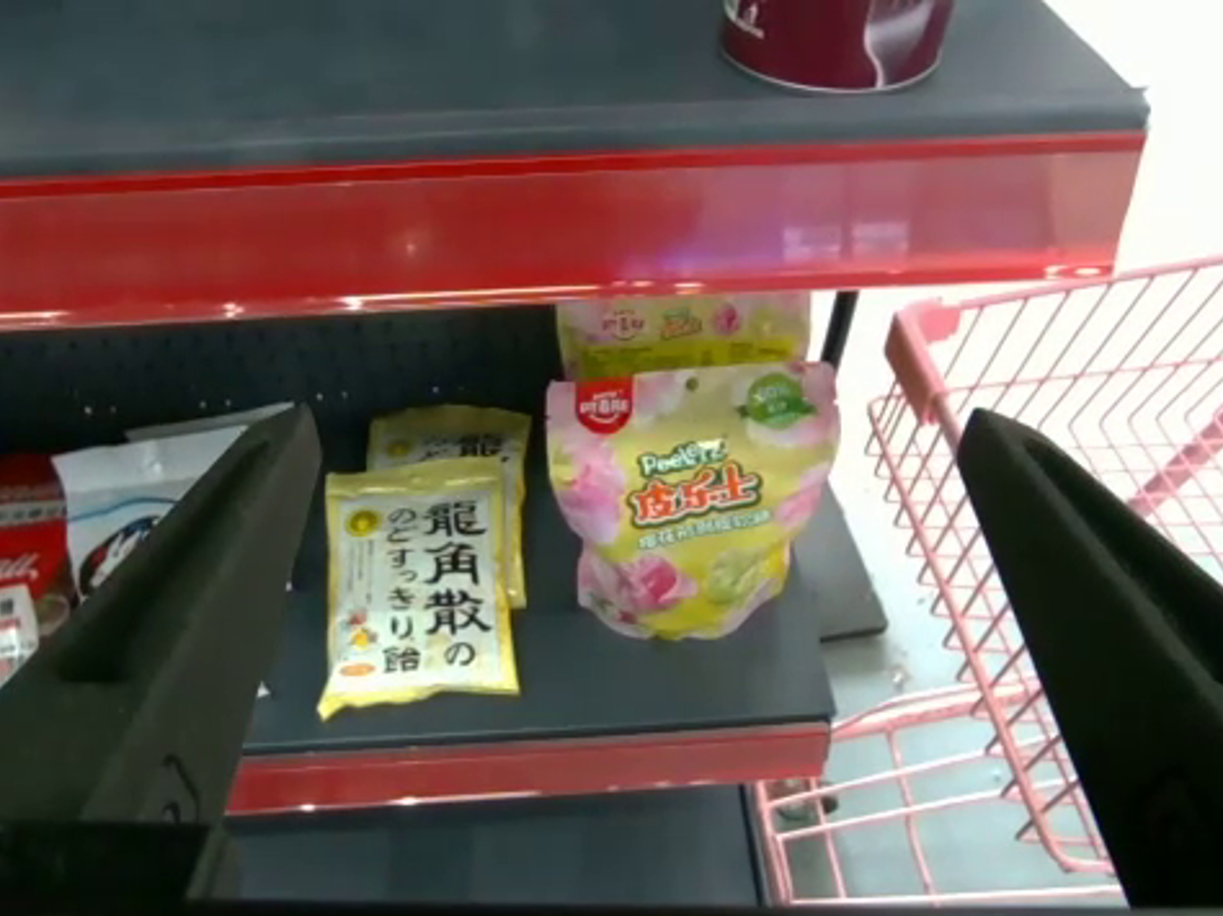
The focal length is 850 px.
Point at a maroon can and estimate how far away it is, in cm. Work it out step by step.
Location: (850, 47)
Opposite edges: (726, 46), (940, 46)
Size in the image = 940 - 726 = 214 px
True size ≈ 5.8 cm
Distance = focal length * true size / size in the image = 850 * 5.8 / 214 = 23.0 cm
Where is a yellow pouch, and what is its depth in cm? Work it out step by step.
Location: (421, 643)
Opposite edges: (328, 593), (500, 580)
Size in the image = sqrt((500 - 328)^2 + (593 - 580)^2) = 172 px
True size ≈ 12.0 cm
Distance = focal length * true size / size in the image = 850 * 12.0 / 172 = 59.3 cm
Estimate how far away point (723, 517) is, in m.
0.52
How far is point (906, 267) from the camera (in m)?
0.24
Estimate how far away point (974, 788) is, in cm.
99.9
